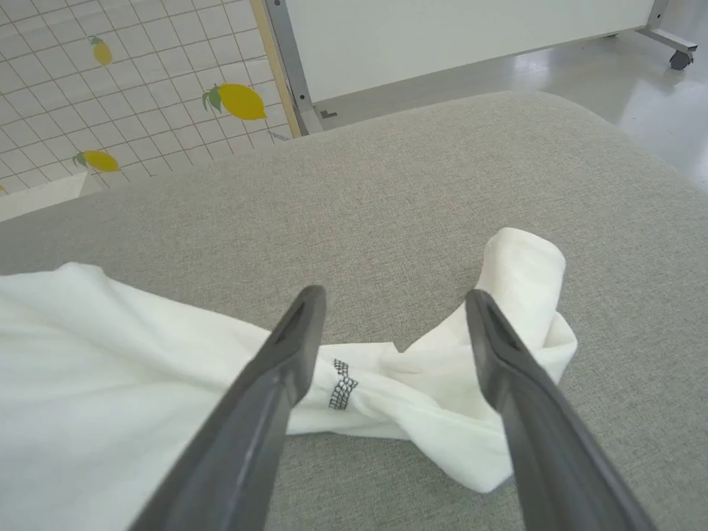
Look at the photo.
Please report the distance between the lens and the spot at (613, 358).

19.5cm

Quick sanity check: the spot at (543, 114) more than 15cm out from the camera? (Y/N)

Y

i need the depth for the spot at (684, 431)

16.7cm

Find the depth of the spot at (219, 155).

89.4cm

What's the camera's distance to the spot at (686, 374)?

18.4cm

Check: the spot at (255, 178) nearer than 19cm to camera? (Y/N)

N

